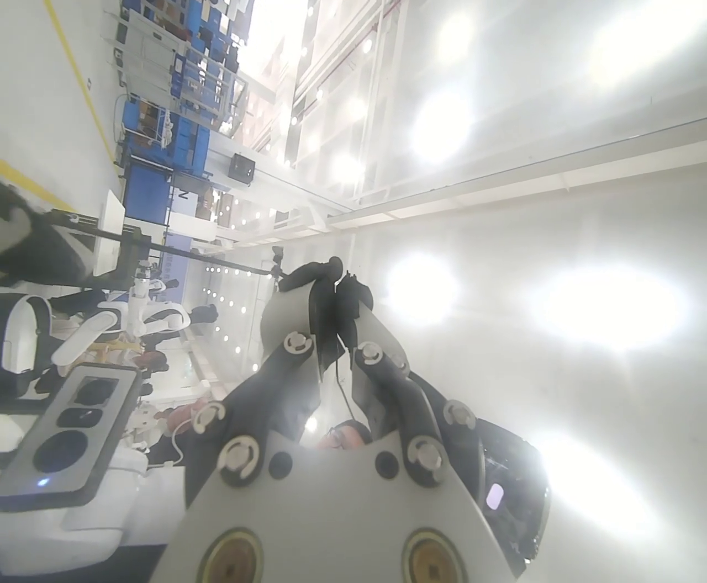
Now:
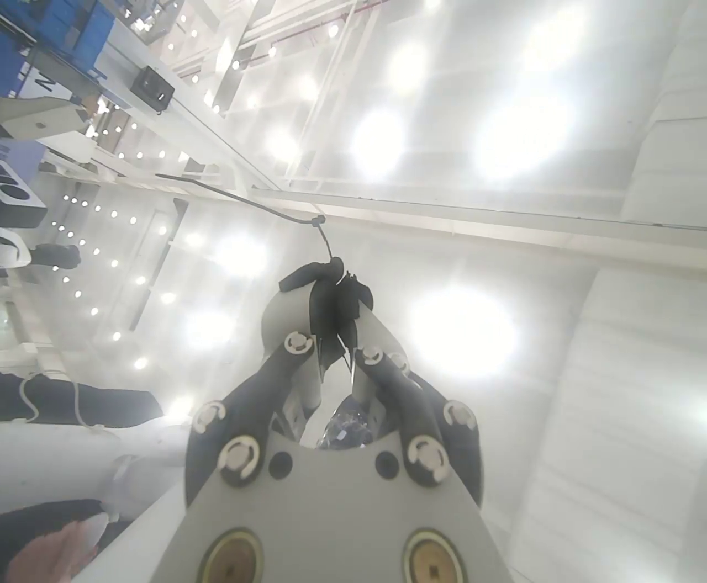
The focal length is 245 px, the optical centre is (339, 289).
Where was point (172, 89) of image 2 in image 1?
[254, 163]
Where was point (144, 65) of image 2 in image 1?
[233, 154]
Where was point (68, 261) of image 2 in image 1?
[211, 316]
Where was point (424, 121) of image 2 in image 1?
[490, 79]
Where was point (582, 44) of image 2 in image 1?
out of view
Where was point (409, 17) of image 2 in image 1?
out of view
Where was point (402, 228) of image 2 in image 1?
[494, 205]
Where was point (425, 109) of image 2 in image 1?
[488, 66]
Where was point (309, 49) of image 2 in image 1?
[349, 74]
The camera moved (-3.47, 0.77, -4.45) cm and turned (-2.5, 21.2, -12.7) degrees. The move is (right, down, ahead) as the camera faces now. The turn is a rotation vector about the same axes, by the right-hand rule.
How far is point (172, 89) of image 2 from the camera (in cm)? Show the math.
Same point in image 1: (254, 163)
Lens distortion: small
With the camera's turn undone = (254, 163) rotated by (2.5, -21.2, 12.7) degrees = (170, 89)
Disparity in x = 170 − 172 = -2 px, too small to triangulate
Depth ≈ 534.2 cm
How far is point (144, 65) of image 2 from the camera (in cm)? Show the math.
Same point in image 1: (233, 154)
Lens distortion: small
With the camera's turn undone = (233, 154) rotated by (2.5, -21.2, 12.7) degrees = (141, 64)
Disparity in x = 141 − 144 = -3 px, too small to triangulate
Depth ≈ 488.7 cm
